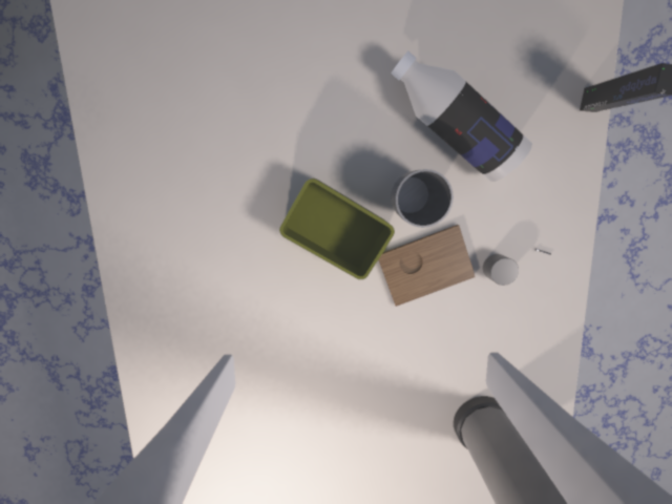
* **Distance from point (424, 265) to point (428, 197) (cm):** 9.3
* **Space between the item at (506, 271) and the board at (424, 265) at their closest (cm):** 1.5
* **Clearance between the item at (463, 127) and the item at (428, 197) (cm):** 4.2
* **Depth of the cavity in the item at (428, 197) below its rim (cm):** 6.8
